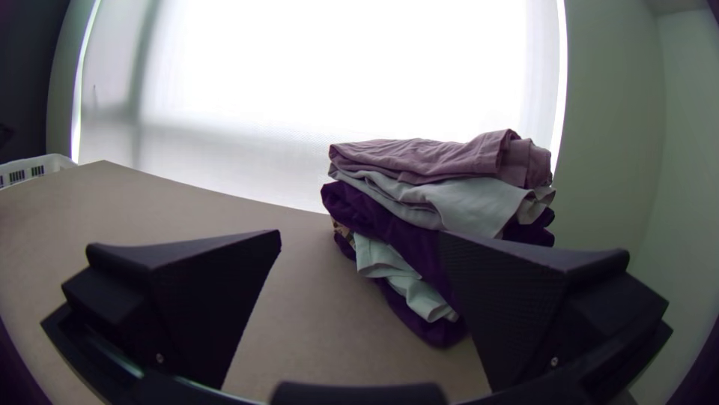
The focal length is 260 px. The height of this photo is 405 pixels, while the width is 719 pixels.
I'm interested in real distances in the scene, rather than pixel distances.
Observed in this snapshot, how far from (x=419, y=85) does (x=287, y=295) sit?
0.551 meters

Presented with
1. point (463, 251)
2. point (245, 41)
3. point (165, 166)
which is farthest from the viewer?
point (165, 166)

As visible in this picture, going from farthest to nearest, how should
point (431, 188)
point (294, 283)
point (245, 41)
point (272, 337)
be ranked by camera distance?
point (245, 41) > point (294, 283) > point (431, 188) > point (272, 337)

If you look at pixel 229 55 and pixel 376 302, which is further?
pixel 229 55

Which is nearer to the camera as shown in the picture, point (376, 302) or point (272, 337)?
point (272, 337)

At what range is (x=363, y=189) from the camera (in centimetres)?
35.5

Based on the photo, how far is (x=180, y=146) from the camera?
25.33 inches

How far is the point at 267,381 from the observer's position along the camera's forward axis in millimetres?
151

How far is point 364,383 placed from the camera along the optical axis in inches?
6.63

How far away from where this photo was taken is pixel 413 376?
179 mm

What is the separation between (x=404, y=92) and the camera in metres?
0.618

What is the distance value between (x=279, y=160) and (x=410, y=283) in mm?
486

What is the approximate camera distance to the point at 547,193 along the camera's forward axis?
0.794ft

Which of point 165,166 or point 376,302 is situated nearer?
point 376,302

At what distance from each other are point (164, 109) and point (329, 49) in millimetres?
550

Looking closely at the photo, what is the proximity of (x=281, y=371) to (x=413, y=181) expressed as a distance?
0.825 ft

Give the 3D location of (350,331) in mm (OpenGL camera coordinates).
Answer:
(-10, -170, -235)

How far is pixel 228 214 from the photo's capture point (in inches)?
18.37

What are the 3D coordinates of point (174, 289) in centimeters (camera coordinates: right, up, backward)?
(-4.3, -2.7, -4.3)

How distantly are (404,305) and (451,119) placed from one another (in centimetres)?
49.7

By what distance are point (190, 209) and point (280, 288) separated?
295 mm

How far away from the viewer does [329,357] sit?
0.642 feet

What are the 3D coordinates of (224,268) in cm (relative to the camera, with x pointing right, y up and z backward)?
(-4.0, -2.8, -6.4)
